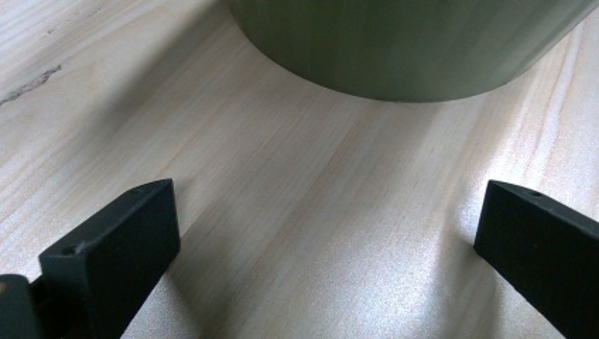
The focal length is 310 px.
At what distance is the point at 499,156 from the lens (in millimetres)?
110

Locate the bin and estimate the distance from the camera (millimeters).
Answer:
[416, 43], 91 millimeters

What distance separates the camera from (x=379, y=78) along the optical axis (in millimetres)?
108

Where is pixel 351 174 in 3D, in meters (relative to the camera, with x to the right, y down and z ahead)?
(0.018, 0.002, 0.107)

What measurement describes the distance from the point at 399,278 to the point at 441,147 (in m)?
0.051

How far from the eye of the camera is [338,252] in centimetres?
9.6

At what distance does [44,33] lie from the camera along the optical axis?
0.460ft

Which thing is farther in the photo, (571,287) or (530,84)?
(530,84)

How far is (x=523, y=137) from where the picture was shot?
0.114 meters

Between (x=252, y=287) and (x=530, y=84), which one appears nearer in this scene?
(x=252, y=287)

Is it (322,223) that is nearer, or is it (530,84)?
(322,223)

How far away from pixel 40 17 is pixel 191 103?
96mm

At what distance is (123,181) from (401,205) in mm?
96

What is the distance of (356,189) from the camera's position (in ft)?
0.344

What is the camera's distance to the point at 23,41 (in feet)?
0.451

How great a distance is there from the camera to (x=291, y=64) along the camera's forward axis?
12.3 centimetres

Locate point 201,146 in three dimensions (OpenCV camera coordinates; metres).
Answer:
(-0.036, -0.009, 0.113)

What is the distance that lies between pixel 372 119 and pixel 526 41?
0.053 m
